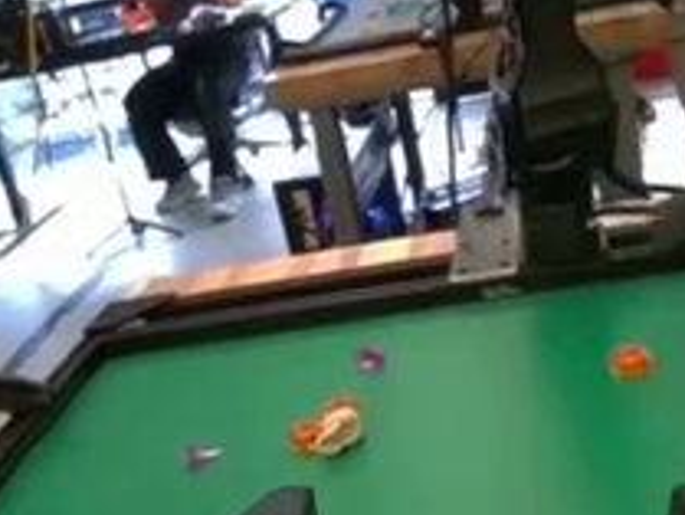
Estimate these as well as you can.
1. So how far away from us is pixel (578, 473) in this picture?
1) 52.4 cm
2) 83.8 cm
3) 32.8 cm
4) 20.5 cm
1) 52.4 cm
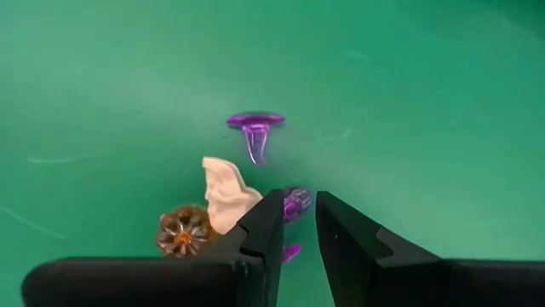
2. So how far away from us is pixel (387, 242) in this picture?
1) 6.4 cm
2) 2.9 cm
1) 6.4 cm
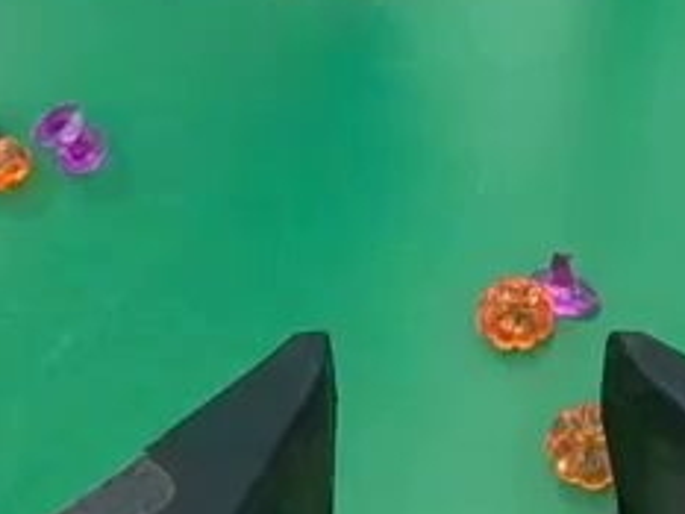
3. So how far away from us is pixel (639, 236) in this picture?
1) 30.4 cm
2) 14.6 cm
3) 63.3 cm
1) 30.4 cm
